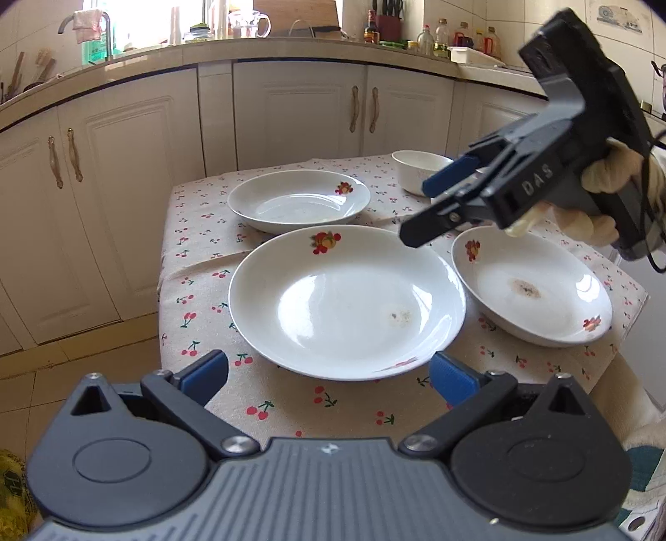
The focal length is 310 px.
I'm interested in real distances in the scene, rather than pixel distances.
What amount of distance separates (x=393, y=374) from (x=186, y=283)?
0.218 meters

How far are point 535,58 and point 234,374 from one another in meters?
0.292

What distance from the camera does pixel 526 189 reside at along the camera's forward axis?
0.114m

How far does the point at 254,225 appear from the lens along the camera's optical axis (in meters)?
0.334

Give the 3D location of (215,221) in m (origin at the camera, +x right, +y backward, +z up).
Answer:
(-0.150, -0.383, 0.077)

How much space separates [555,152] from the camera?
10.6 centimetres

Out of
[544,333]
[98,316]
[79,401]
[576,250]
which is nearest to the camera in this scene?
[79,401]

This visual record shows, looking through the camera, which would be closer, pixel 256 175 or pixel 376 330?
pixel 376 330

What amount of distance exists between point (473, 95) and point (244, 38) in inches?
29.40

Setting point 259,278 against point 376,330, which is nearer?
point 376,330

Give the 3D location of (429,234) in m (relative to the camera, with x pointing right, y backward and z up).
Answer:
(0.056, -0.169, 0.026)

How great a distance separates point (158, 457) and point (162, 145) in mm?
786

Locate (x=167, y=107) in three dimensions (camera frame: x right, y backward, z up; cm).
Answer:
(-39.0, -58.3, 41.3)

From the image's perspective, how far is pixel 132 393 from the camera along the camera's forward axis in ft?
0.272

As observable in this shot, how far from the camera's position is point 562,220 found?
0.512 ft

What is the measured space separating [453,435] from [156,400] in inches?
3.26

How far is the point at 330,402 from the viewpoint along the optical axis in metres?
0.187

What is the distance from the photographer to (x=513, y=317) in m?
0.241

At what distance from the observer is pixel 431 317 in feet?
0.765

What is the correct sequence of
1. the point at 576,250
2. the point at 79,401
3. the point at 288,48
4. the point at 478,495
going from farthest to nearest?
the point at 288,48 → the point at 576,250 → the point at 79,401 → the point at 478,495

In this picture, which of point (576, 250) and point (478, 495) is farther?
point (576, 250)

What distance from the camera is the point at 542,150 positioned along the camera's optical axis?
0.351ft

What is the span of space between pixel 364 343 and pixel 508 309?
142 millimetres
